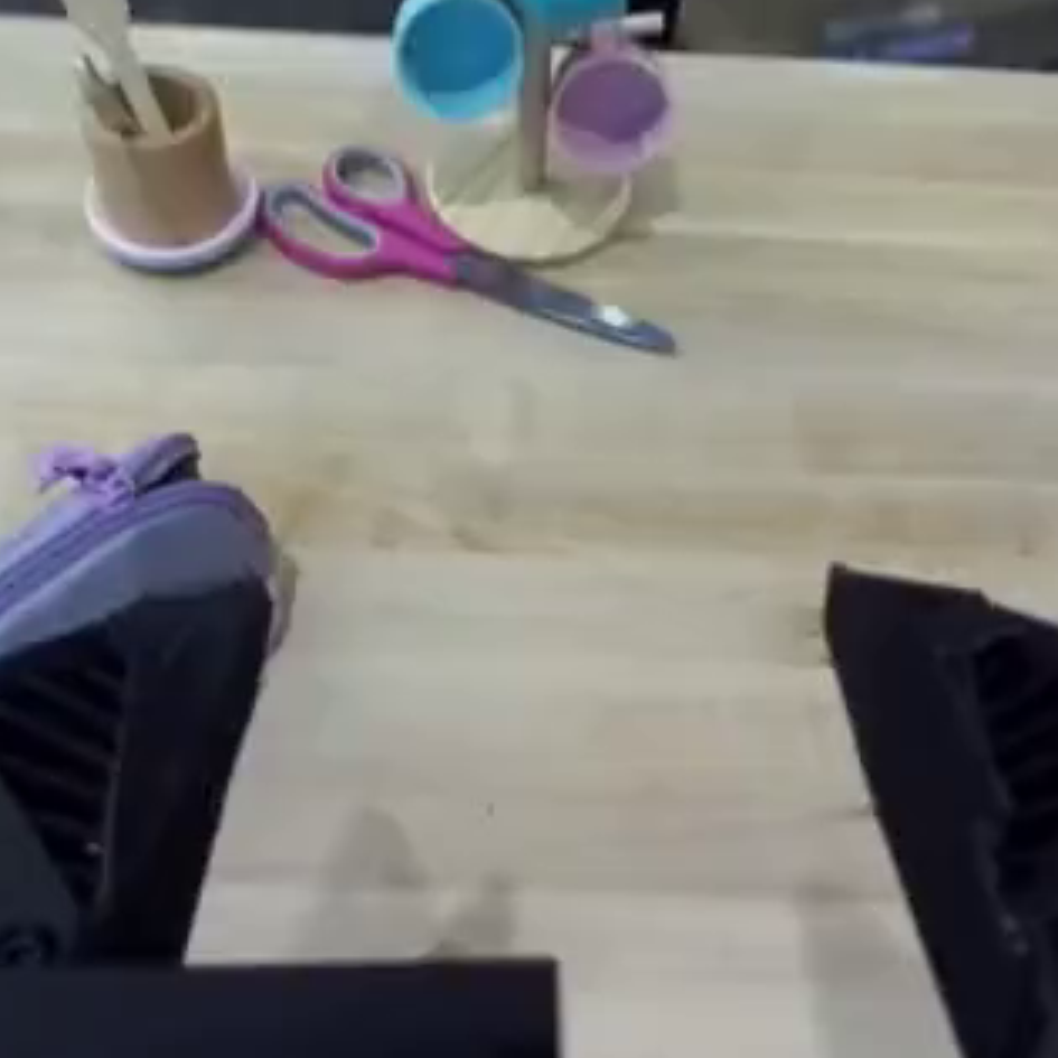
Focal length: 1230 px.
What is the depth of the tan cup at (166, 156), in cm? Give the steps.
True size ≈ 5.6 cm
Edge pixels: (95, 175), (222, 143)
Size in the image = √((222 − 95)² + (175 − 143)²) = 131 px
Depth = focal length × true size / size in the image = 1230 × 5.6 / 131 = 52.6 cm
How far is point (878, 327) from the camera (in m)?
0.582
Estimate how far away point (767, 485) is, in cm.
53.3
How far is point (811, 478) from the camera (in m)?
0.536
